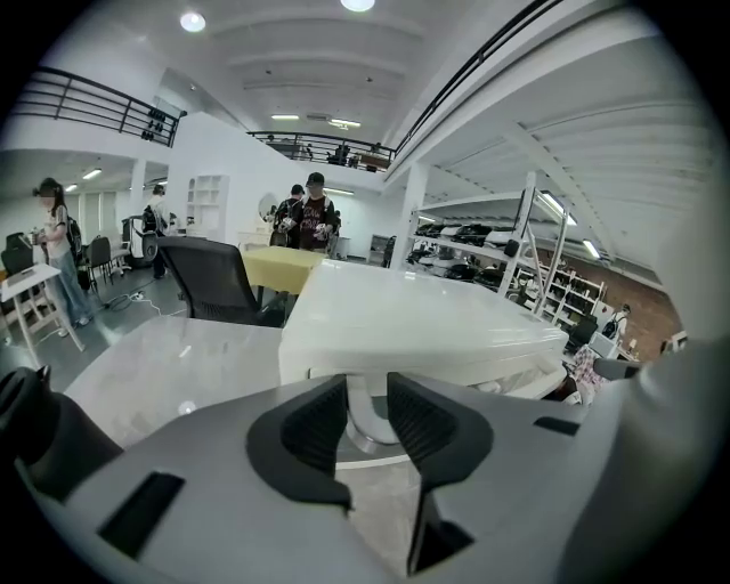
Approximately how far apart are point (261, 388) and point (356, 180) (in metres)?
5.16

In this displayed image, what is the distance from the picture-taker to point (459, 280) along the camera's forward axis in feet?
5.19

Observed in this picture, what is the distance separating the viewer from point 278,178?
2.90 m

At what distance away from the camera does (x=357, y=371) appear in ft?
0.36

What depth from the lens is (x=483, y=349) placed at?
12.5cm

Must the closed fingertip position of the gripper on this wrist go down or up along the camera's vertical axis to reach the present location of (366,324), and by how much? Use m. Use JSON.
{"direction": "up", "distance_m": 0.030}

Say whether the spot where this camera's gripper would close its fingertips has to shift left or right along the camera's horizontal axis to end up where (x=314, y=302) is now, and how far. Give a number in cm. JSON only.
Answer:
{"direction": "left", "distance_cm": 4.8}

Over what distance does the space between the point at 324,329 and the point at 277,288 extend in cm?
143.5

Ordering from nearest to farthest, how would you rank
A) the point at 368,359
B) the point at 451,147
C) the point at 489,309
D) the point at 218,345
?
the point at 368,359 → the point at 489,309 → the point at 218,345 → the point at 451,147

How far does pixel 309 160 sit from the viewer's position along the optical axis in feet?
13.78

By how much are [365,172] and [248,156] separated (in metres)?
2.97

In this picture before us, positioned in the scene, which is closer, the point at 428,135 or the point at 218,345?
the point at 218,345

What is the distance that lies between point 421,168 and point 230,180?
3643mm

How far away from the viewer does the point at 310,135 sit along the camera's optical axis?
3.83m

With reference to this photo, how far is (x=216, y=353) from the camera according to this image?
35.1cm

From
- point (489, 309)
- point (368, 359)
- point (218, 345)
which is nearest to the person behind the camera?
point (368, 359)

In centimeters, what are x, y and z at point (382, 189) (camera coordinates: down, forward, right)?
(-292.7, 453.3, 52.7)

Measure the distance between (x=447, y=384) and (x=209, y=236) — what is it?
14.911 ft

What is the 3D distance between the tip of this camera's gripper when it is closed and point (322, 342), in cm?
4.1

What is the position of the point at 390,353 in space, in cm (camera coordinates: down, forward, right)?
(4.2, 11.4, 1.8)

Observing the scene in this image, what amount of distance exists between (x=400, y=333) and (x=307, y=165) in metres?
5.24

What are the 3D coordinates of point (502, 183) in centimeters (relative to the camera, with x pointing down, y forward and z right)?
(-197.5, 233.0, 250.9)

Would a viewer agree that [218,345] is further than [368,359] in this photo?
Yes

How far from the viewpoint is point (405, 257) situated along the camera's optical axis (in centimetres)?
277.5

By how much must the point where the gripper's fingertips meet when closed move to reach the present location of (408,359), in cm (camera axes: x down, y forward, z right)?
(-0.4, 0.7, 2.4)

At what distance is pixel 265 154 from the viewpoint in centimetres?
262.1

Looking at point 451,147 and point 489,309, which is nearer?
point 489,309
